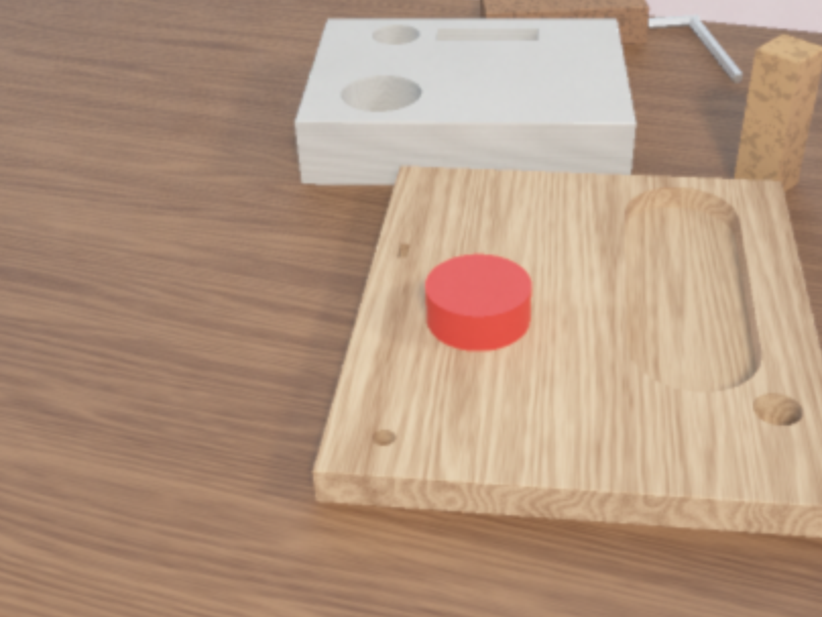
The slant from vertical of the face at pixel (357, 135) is 0 degrees.
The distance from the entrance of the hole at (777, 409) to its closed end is 1.2 cm.
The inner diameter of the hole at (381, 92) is 4.1 cm.
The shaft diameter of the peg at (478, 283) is 4.2 cm.
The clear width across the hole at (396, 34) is 2.7 cm.
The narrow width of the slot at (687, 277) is 5.1 cm.
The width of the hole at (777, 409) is 1.8 cm.
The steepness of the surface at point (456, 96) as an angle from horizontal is 0 degrees.
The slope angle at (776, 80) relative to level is 90 degrees.
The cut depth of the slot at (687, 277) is 1.1 cm.
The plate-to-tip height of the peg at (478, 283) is 1.7 cm.
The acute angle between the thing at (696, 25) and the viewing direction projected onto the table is 5 degrees.
